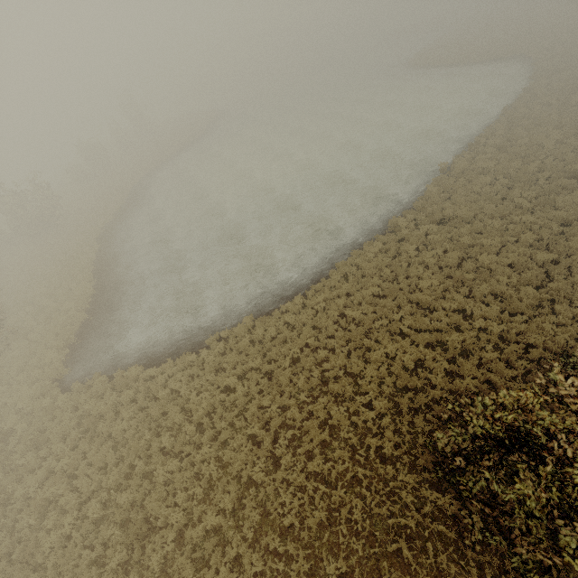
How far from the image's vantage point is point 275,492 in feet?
31.8

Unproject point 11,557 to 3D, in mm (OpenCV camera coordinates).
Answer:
(-9564, 9253, 9953)

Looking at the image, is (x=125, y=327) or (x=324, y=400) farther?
(x=125, y=327)

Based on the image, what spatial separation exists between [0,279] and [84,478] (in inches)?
977

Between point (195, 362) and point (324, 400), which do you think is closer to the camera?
point (324, 400)

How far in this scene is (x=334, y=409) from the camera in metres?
10.9

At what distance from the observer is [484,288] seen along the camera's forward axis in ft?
41.7

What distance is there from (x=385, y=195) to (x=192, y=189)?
21.0 m

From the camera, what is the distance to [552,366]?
10.3 meters

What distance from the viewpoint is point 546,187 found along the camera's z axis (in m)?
16.3

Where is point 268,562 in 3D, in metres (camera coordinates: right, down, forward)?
(-0.59, 7.90, 8.36)

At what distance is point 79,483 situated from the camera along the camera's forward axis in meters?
11.3

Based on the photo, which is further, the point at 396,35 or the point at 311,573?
the point at 396,35

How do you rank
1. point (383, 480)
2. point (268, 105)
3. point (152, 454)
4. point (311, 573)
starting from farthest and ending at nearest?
point (268, 105), point (152, 454), point (383, 480), point (311, 573)

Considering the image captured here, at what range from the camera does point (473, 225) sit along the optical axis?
51.0ft

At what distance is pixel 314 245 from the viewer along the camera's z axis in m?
19.2

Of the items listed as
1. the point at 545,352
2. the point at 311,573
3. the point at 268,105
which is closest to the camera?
the point at 311,573

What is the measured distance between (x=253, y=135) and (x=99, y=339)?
3469 cm

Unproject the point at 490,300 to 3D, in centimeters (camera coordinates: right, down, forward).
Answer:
(870, 49, 1245)

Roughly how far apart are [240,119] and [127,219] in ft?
96.3

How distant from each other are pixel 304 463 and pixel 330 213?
16.6 meters
